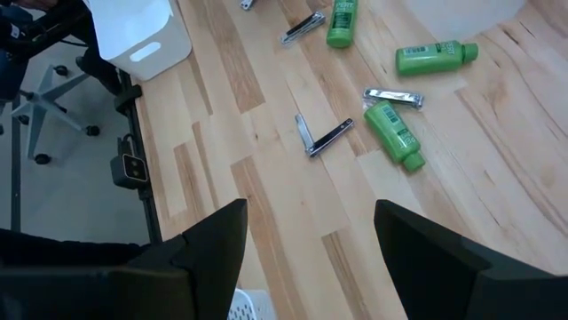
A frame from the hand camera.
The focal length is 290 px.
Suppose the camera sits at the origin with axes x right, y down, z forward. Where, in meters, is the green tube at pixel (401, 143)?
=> (0.147, -0.023, 0.361)
